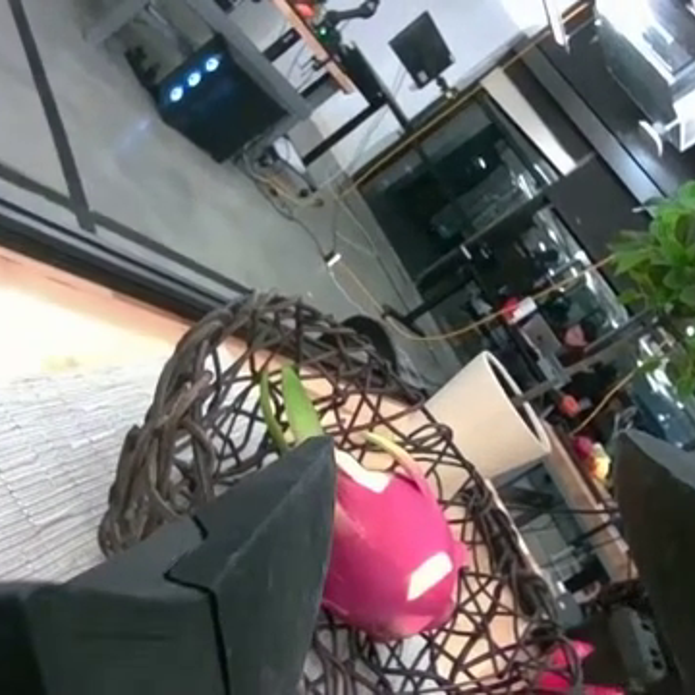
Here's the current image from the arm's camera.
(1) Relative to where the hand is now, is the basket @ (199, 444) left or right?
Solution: Left.
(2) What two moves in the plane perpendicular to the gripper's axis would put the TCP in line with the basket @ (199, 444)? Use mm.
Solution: Left by 76 mm, then down by 34 mm.
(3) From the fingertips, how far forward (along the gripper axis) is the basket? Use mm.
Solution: 70 mm.
